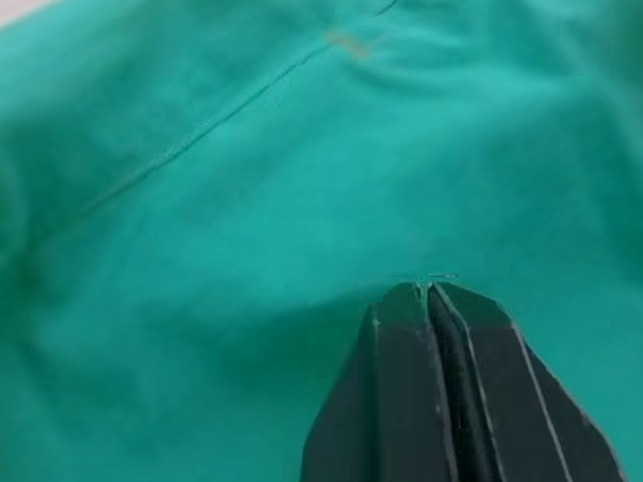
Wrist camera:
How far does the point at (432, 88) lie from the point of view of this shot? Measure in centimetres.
13.3 centimetres.
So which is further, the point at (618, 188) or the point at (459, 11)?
The point at (459, 11).
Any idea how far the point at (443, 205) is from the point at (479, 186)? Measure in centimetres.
1.0 centimetres.
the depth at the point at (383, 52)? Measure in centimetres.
13.6 centimetres.
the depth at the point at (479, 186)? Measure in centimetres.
12.2 centimetres.
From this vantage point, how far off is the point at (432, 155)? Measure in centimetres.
12.3 centimetres.
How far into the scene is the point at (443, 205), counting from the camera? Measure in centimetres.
11.8 centimetres.
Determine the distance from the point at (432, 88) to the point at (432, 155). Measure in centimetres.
1.9 centimetres.
